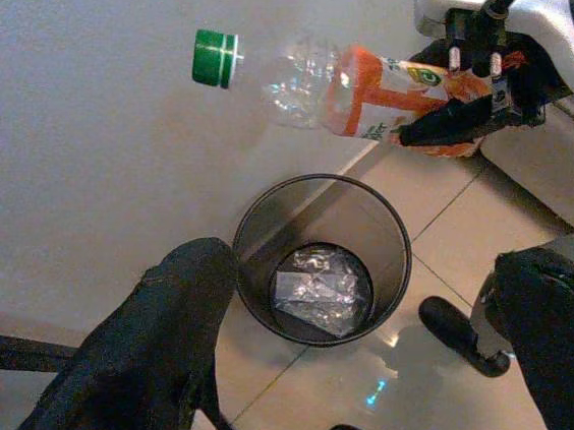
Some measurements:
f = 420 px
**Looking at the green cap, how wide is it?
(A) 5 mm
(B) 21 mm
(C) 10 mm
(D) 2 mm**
B

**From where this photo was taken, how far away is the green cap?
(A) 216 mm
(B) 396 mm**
A

